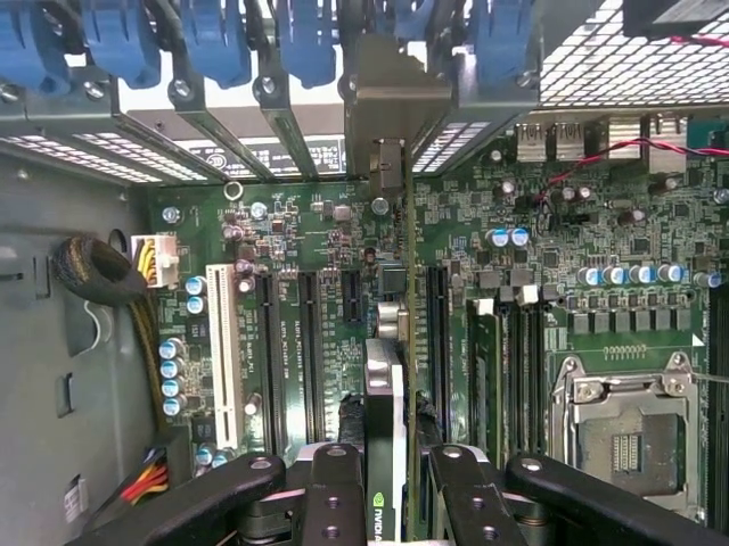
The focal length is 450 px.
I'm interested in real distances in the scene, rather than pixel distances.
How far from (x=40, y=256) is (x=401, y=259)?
145 millimetres

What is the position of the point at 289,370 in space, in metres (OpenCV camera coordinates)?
(-0.036, 0.045, 0.220)

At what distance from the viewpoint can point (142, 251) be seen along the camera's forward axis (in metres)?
0.188

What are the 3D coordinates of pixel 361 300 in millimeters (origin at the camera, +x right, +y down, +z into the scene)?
(-1, 11, 216)

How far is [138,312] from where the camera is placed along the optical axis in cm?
20.5

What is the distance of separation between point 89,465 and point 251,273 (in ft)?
0.329

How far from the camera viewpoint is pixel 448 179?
217mm

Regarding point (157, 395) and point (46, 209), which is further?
point (157, 395)

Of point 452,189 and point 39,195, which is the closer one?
point 39,195

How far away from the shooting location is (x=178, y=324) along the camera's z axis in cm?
21.6

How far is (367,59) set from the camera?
0.342 ft

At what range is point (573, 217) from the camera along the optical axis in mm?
208

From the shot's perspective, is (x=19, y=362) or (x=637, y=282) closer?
(x=19, y=362)

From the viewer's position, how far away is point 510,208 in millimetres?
219

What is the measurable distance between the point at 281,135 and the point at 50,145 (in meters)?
0.066

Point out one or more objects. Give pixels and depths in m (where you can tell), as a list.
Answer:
- motherboard [547, 228]: 0.219 m
- gpu [385, 399]

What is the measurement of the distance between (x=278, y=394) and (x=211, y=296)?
0.190 feet

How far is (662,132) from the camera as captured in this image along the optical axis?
0.189 meters
